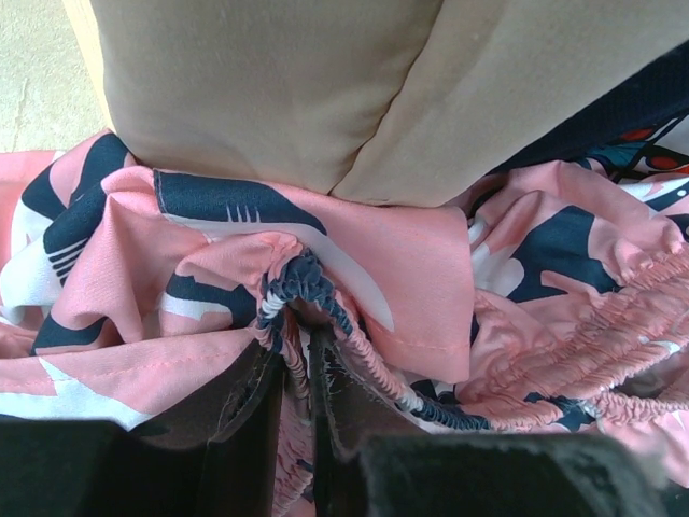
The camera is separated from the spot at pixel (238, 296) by 13.8cm.
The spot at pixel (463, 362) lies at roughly 15.0cm from the camera.
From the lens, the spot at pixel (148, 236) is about 13.2cm away.
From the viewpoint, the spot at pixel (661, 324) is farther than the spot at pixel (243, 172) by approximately 3.0cm.
